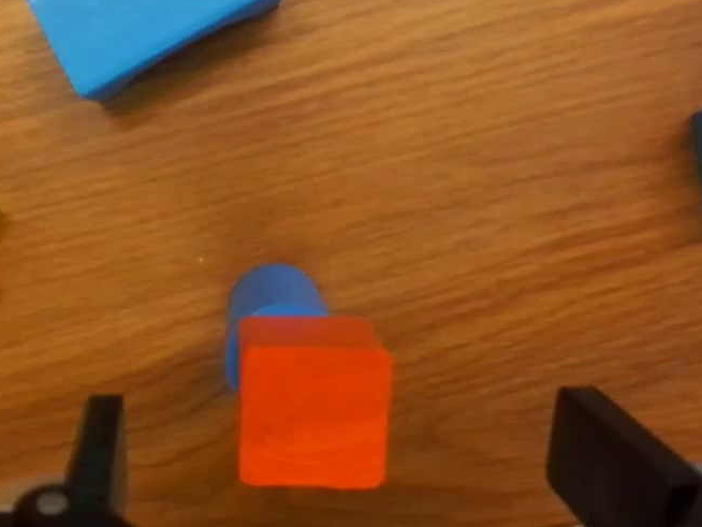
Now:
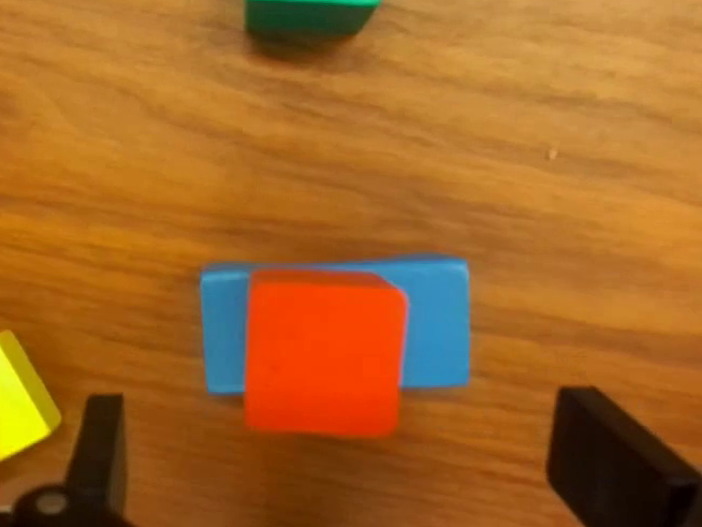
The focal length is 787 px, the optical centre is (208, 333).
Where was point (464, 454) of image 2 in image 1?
[341, 76]
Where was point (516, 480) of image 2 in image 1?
[397, 77]
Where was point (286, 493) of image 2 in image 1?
[209, 185]
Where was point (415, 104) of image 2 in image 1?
out of view
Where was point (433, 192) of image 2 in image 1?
out of view
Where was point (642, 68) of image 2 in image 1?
out of view
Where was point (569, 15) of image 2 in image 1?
out of view
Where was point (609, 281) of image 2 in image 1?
out of view
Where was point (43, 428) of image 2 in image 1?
out of view
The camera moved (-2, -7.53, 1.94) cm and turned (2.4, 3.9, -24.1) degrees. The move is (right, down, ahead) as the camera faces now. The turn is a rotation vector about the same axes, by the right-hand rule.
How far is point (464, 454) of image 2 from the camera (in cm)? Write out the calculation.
In image 1: (341, 76)
Lens distortion: small
With the camera's turn undone = (341, 76) rotated by (-2.4, -3.9, 24.1) degrees = (371, 178)
Parallax in y = 178 - 454 = -276 px
Pixels from centre = 178 - 333 = -155 px
Depth = (focal length * move down - pixels from centre * move ahead) / parallax = (787 * (-7.53) - (-155) * 1.94) / (-276) = (-5926.11 - (-300.7)) / (-276) = -5625.41 / (-276) = 20.4 cm
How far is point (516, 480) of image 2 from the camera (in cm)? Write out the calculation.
In image 1: (397, 77)
Lens distortion: small
With the camera's turn undone = (397, 77) rotated by (-2.4, -3.9, 24.1) degrees = (419, 201)
Parallax in y = 201 - 480 = -279 px
Pixels from centre = 201 - 333 = -132 px
Depth = (focal length * move down - pixels from centre * move ahead) / parallax = (787 * (-7.53) - (-132) * 1.94) / (-279) = (-5926.11 - (-256.08)) / (-279) = -5670.03 / (-279) = 20.3 cm
